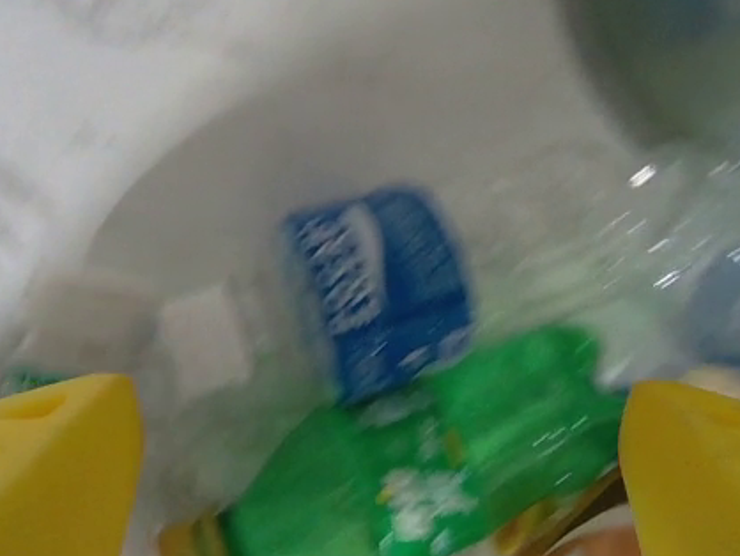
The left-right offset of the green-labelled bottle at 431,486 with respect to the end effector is 1.5 cm to the right.
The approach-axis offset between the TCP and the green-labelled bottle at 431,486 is 7.0 cm.
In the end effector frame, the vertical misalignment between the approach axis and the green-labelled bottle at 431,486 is 10.5 cm down.
